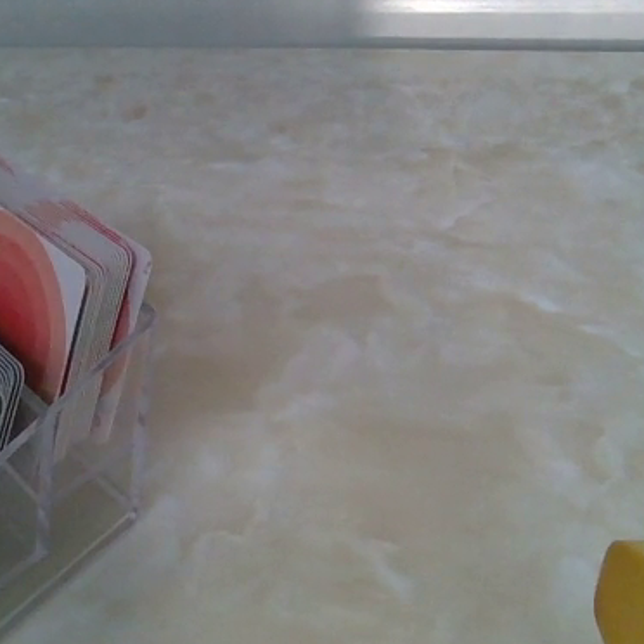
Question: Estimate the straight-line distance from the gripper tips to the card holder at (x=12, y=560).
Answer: The card holder at (x=12, y=560) is 10.0 cm away.

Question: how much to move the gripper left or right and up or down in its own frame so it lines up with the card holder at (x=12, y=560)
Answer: The gripper should go 6.2 cm left and 5.4 cm down.

